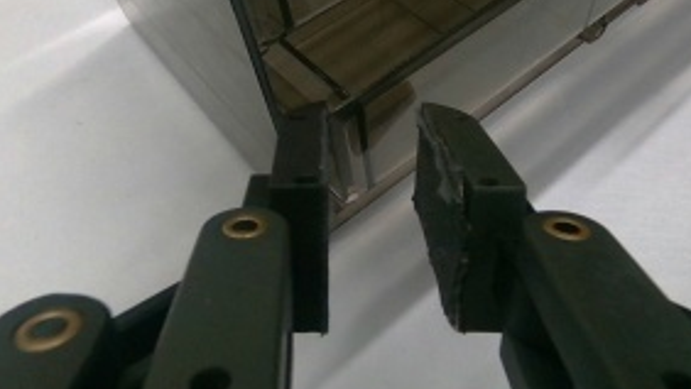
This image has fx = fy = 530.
Input: What's the range from the camera to pixel x=50, y=25? Measure in inches. Tell me briefly.
Output: Somewhere near 8.7 in.
Input: What's the range from the camera to pixel x=20, y=233? Measure in inches. Tell me briefly.
Output: Somewhere near 6.6 in.
Input: What's the range from the camera to pixel x=62, y=155? Measure in inches. Tell me briefly.
Output: Somewhere near 7.2 in.
Input: What's the range from the camera to pixel x=52, y=96? Measure in inches. Tell me briefly.
Output: Somewhere near 7.8 in.
Input: What's the range from the camera to pixel x=388, y=373? Measure in inches. Tell me briefly.
Output: Somewhere near 5.3 in.
Input: What's the range from the camera to pixel x=476, y=380? Measure in inches. Tell me briefly.
Output: Somewhere near 5.2 in.
Input: What's the depth of pixel x=530, y=152 in this frame? Measure in inches. Tell me briefly.
Output: Around 6.5 in.
Input: What is the direct line distance between pixel x=50, y=25 and pixel x=388, y=373? Measure in inches. Tell me briefly.
Output: 7.8 in or so.
